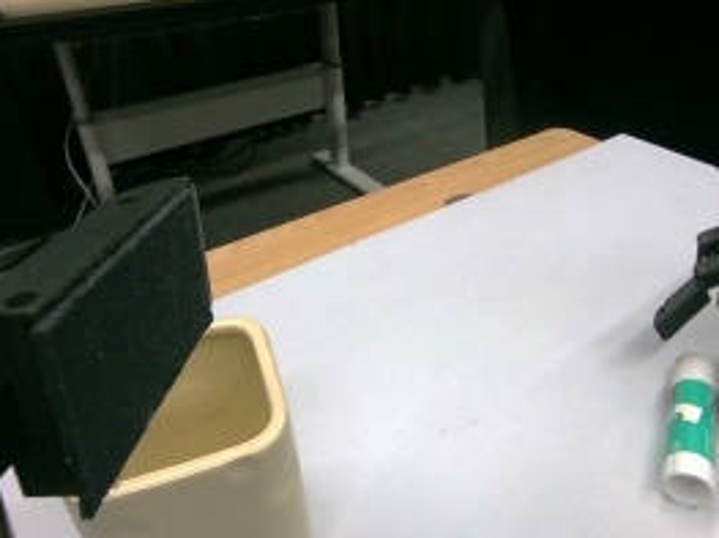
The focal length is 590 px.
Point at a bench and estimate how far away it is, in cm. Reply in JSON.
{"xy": [474, 315], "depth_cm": 43.8}
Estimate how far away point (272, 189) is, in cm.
198.4
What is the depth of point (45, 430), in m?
0.064
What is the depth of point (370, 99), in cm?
262.6
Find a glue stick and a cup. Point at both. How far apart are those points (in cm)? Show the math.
Glue stick: at (690, 430), depth: about 31.8 cm
Cup: at (206, 465), depth: about 20.4 cm
Gap across the image: about 22.1 cm
Depth gap = 31.8 - 20.4 = 11.4 cm
Straight-line distance = sqrt(gap across the image^2 + depth gap^2) = sqrt(22.1^2 + 11.4^2) = 24.9 cm
